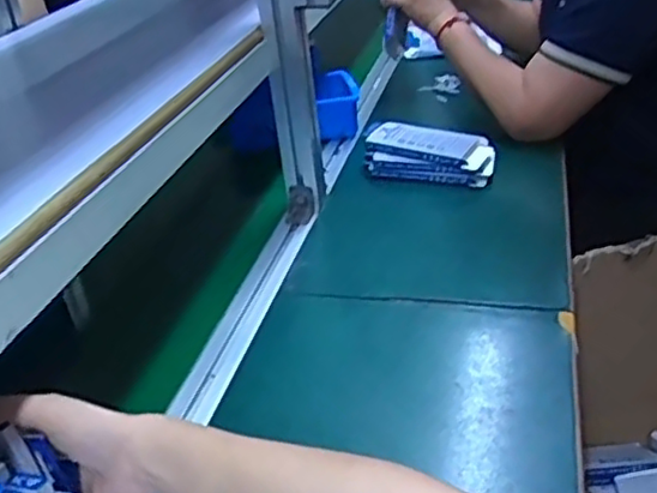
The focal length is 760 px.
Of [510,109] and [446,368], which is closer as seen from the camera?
[446,368]

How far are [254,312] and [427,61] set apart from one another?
768 mm

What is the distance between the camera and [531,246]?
1.006m

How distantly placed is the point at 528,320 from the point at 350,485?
13.86 inches

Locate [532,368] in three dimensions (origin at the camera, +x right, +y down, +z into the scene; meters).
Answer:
(0.178, 0.106, 0.655)

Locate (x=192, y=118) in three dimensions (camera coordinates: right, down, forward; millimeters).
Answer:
(-122, -116, 696)

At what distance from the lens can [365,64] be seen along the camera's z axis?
1.370m

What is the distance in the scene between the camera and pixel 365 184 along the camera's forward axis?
998 mm

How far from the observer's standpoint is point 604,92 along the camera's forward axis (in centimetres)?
100.9

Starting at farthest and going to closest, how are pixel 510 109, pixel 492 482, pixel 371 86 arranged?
pixel 371 86 > pixel 510 109 > pixel 492 482

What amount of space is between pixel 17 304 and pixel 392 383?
333mm

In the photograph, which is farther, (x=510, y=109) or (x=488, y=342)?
(x=510, y=109)

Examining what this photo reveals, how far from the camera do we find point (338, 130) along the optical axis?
43.98 inches

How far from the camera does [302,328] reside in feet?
2.400

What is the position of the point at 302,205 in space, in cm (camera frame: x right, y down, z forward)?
(-3.1, -4.9, 91.8)

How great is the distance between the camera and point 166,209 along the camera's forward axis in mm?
1144

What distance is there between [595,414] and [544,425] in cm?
62.1

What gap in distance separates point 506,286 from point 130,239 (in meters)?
0.540

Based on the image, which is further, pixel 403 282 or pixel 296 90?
pixel 403 282

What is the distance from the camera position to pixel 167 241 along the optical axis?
114.8cm

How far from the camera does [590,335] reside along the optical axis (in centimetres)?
104.8

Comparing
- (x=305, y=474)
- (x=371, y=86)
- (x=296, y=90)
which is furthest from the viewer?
(x=371, y=86)

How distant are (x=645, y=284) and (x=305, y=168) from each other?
1.479 feet
